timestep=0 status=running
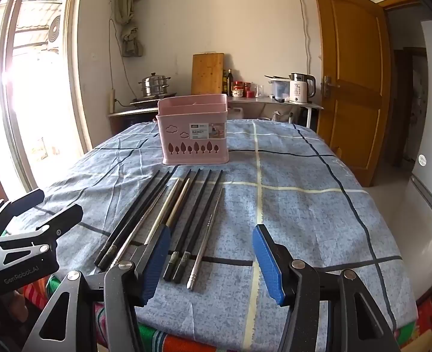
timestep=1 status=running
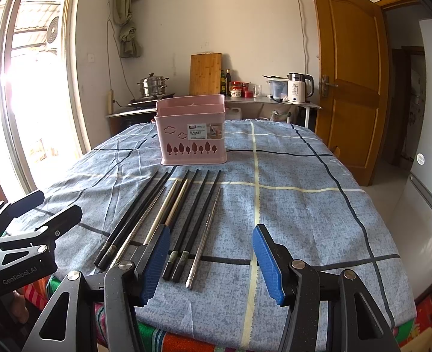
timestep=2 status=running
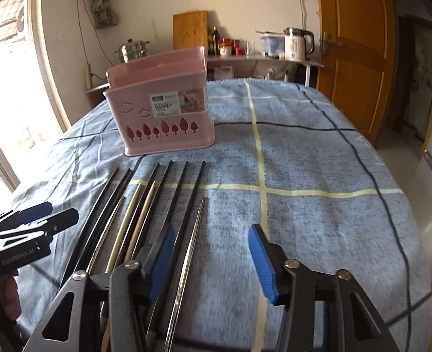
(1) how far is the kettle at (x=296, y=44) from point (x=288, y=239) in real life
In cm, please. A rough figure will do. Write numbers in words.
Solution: One hundred twenty-four centimetres.
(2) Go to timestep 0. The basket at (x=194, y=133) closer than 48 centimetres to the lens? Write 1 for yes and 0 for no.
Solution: 1
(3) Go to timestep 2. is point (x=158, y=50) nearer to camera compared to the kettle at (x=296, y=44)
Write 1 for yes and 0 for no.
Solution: 0
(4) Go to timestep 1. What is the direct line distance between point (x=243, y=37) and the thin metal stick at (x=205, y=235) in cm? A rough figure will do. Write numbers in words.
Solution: One hundred eighty-three centimetres.
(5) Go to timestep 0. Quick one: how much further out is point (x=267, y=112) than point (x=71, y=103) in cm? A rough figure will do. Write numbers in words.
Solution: Fifty-eight centimetres.
